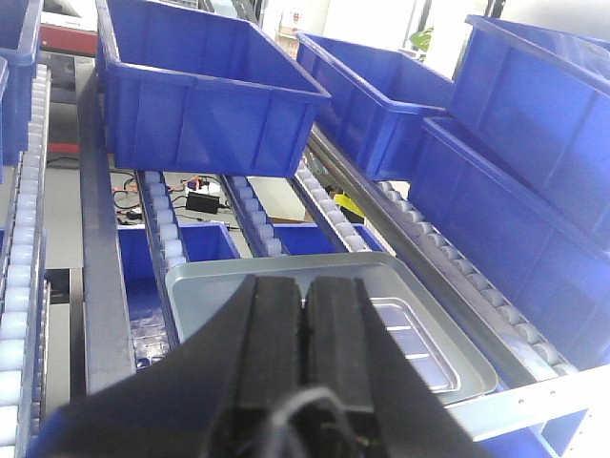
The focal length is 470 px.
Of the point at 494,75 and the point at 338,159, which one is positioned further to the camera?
the point at 338,159

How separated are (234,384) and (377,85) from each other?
4.181 ft

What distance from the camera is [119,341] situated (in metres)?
0.441

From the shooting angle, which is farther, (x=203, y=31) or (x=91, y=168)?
(x=203, y=31)

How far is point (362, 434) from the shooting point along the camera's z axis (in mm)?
70

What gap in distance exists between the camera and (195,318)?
493mm

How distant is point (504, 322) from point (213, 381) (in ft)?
2.212

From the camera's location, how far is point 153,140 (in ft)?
2.337

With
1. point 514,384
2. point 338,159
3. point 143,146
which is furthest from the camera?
point 338,159

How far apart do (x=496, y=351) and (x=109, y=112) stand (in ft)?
2.123

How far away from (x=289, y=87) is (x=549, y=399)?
65.7 centimetres

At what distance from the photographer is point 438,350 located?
57.1cm

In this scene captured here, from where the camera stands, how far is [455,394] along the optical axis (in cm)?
51.2

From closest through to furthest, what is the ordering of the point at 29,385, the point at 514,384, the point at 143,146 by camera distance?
the point at 29,385, the point at 514,384, the point at 143,146

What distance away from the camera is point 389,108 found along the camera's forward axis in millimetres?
870

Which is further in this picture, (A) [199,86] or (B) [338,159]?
(B) [338,159]

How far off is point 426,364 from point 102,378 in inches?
13.72

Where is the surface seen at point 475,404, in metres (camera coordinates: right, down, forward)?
(0.186, 0.201, 0.488)

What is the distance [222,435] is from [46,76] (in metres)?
1.122

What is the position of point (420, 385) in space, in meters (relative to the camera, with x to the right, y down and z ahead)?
(0.021, 0.030, 0.080)

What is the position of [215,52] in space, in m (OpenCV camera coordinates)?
(-0.185, -0.367, 1.124)

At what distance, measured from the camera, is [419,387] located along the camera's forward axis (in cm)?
7.9

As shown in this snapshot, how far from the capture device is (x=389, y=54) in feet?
3.933
